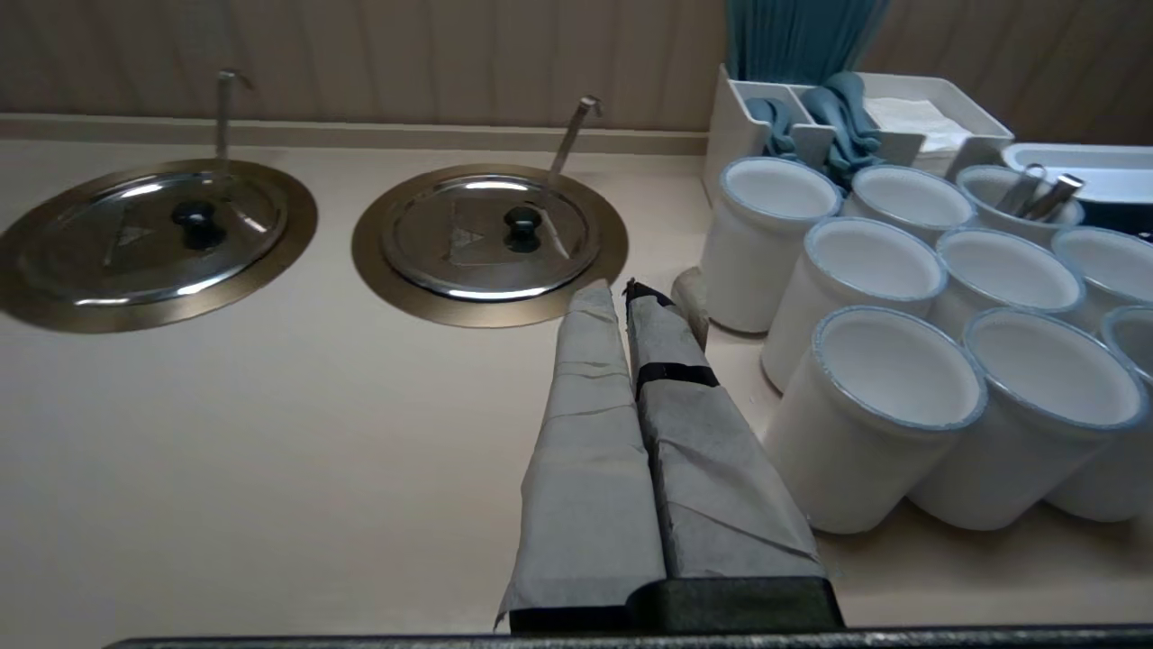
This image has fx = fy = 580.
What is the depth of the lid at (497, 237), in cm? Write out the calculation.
Actual span ≈ 24.9 cm
Endpoints: (380, 237), (598, 237)
Apparent span = 598 − 380 = 218 px
Distance from the camera = focal length × actual span ÷ apparent span = 580 × 24.9 ÷ 218 = 66.2 cm
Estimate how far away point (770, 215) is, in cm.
49.8
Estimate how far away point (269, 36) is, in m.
0.70
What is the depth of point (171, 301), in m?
0.57
